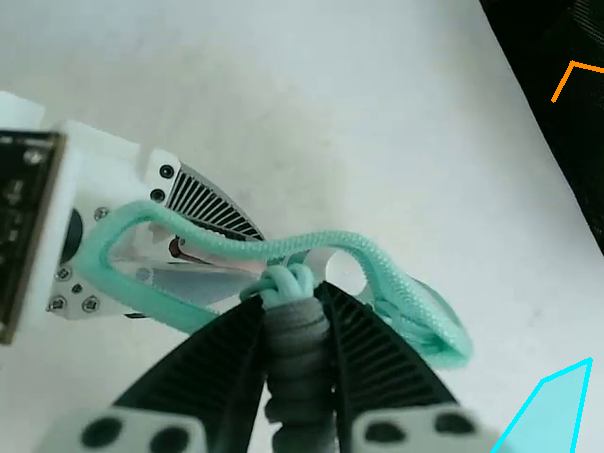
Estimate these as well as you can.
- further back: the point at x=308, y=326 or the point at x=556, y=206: the point at x=556, y=206
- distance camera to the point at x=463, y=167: 37 centimeters
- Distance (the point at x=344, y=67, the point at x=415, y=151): 9 centimeters
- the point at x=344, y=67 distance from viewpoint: 35 centimeters
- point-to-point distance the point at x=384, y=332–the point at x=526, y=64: 38 centimeters
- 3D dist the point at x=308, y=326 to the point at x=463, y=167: 30 centimeters
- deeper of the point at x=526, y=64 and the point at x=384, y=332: the point at x=526, y=64
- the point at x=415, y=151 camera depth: 36 centimeters
